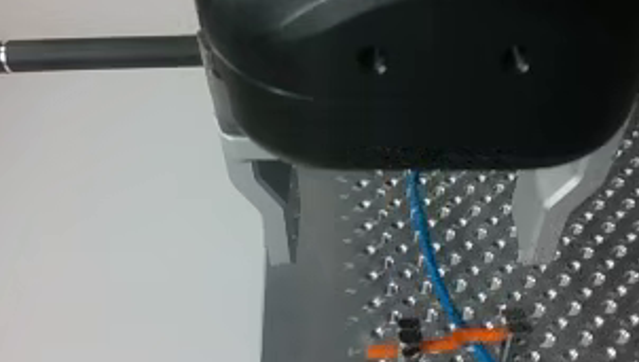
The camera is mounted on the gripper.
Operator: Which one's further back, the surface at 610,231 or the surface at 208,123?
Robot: the surface at 208,123
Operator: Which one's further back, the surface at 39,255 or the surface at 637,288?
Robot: the surface at 39,255
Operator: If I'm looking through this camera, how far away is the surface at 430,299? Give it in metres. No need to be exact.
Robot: 0.36 meters
